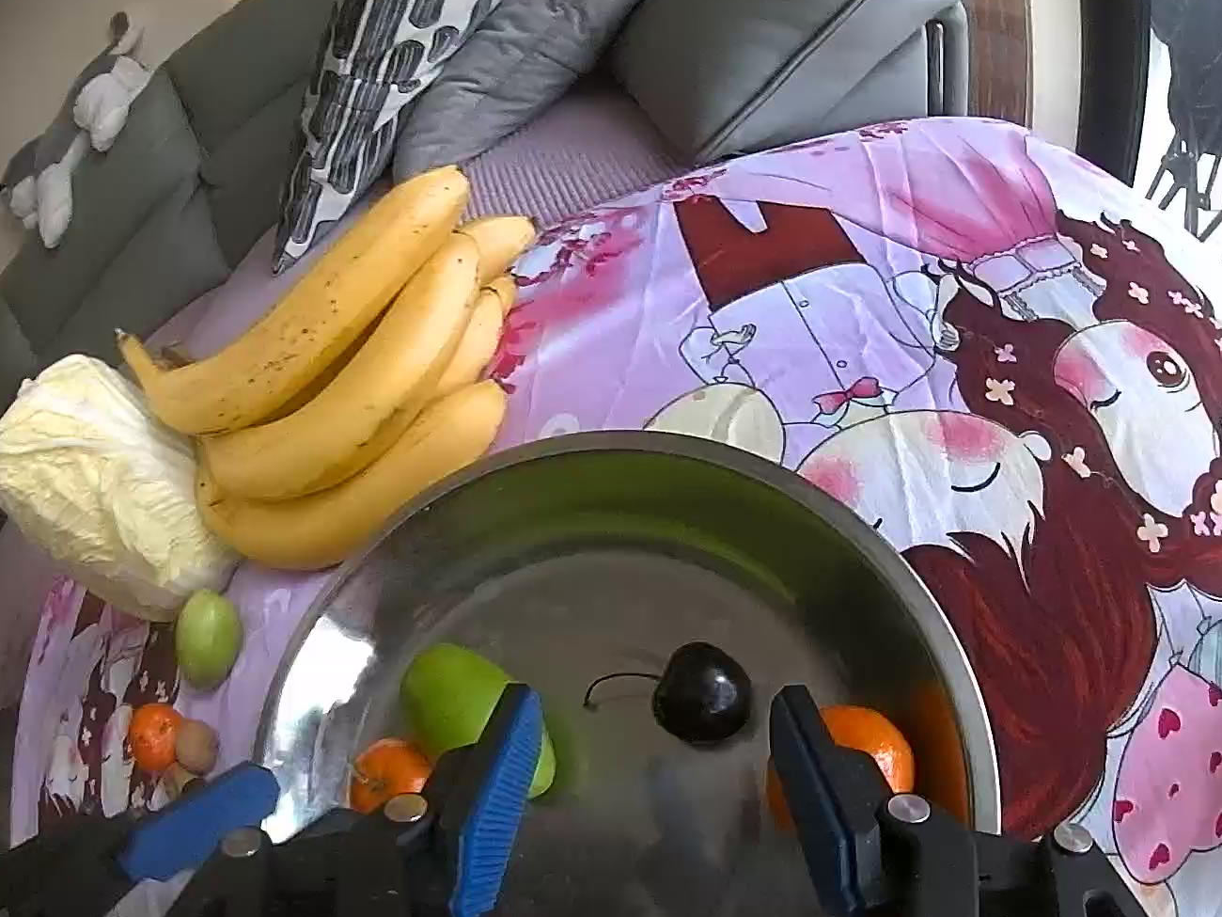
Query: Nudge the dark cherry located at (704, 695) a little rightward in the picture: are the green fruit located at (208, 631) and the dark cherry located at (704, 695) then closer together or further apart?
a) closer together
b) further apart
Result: b)
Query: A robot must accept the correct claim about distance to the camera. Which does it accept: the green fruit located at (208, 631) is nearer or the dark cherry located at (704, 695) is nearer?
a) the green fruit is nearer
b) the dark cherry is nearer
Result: b)
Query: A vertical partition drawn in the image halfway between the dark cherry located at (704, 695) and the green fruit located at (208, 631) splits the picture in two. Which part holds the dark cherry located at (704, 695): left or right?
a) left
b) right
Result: b)
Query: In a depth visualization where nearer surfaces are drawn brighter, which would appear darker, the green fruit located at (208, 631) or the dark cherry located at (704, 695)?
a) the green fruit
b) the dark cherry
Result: a)
